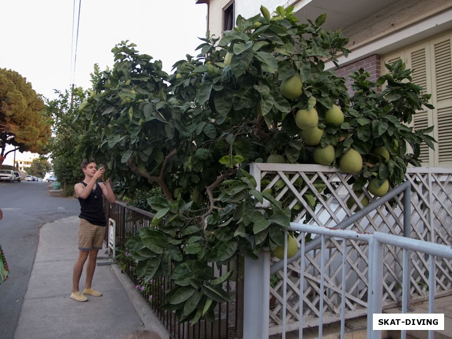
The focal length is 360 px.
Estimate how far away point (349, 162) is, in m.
2.73
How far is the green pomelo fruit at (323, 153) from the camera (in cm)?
274.0
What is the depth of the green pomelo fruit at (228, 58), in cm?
237.3
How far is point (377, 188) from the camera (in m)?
2.91
